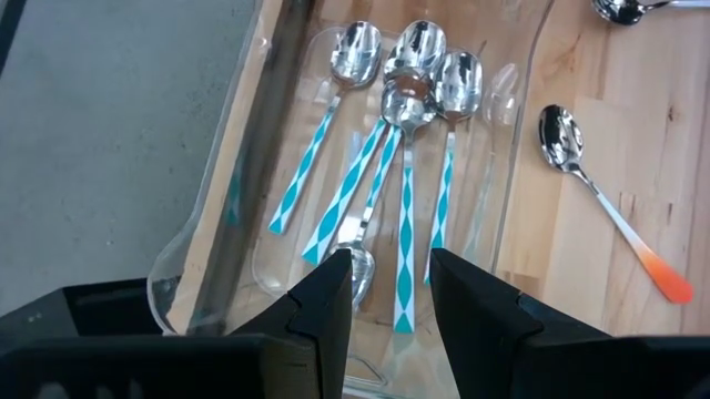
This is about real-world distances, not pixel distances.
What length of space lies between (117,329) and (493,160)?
2.173ft

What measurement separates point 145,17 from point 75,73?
30.6 centimetres

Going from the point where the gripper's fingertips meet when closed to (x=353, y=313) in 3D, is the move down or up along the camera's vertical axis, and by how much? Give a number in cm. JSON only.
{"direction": "down", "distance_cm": 6.1}

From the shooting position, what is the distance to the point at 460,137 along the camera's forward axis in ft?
0.929

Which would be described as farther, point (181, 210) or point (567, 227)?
point (181, 210)

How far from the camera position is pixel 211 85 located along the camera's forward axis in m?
1.187

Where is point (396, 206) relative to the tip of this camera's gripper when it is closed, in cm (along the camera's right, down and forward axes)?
(1.8, -1.7, 15.9)

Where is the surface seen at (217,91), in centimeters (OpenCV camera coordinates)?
(-46.5, -37.1, 118.4)

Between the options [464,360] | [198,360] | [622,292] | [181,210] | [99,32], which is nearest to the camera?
[198,360]

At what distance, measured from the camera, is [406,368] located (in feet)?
0.854

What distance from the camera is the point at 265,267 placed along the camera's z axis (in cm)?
27.3

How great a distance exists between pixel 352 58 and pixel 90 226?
1231mm

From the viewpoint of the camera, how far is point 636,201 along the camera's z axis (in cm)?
26.9

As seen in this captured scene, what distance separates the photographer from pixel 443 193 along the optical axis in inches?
10.49

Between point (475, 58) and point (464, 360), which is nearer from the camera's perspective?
point (464, 360)

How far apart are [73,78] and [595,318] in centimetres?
157.7

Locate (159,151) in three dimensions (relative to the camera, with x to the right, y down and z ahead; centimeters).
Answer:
(-65.0, -17.1, 116.5)

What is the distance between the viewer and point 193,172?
1151 millimetres

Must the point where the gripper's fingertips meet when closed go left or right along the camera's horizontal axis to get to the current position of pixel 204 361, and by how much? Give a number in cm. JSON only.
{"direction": "left", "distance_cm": 2.5}

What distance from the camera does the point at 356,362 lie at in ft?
0.861

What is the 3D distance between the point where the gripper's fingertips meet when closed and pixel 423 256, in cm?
16.0

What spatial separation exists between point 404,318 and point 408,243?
0.053 meters

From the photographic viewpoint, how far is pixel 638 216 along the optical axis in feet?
0.877

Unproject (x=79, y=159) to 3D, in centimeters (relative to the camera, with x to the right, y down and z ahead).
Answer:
(-92.3, -14.7, 117.5)

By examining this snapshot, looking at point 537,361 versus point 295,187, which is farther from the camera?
point 295,187

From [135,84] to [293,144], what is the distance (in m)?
1.203

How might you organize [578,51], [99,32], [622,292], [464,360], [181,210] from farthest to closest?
[99,32], [181,210], [578,51], [622,292], [464,360]
